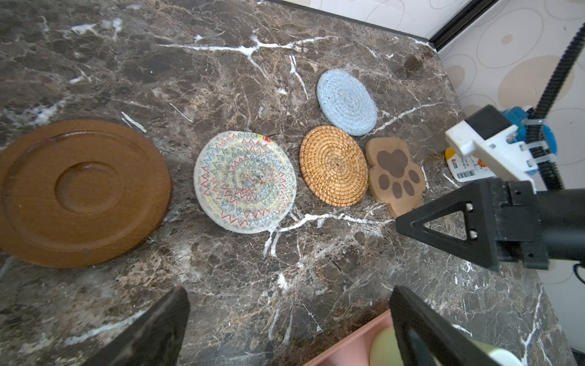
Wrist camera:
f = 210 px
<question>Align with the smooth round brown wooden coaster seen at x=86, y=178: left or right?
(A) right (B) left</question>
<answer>B</answer>
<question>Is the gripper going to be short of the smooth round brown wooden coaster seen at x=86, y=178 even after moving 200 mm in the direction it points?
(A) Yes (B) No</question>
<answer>B</answer>
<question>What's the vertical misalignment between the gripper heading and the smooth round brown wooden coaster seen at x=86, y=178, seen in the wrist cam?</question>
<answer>Up 19 mm.</answer>
